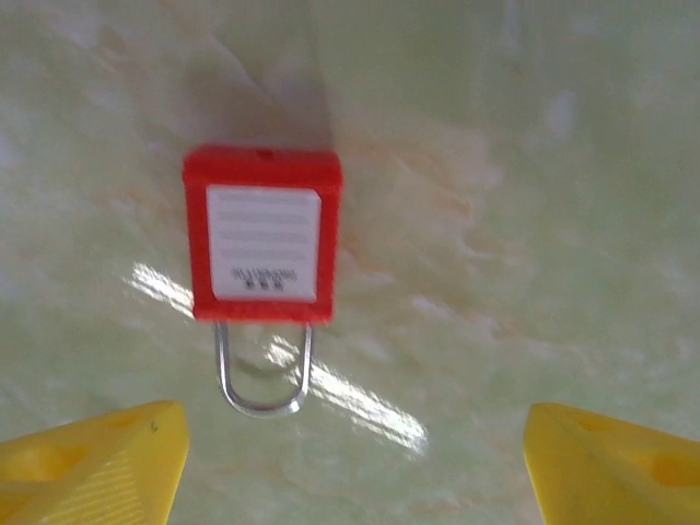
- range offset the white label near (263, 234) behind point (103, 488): 4.5 centimeters
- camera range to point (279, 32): 10.8 centimeters
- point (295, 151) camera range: 11.9 centimeters
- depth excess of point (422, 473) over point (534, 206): 4.6 centimeters
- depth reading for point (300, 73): 11.3 centimeters
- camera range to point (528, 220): 13.7 centimeters
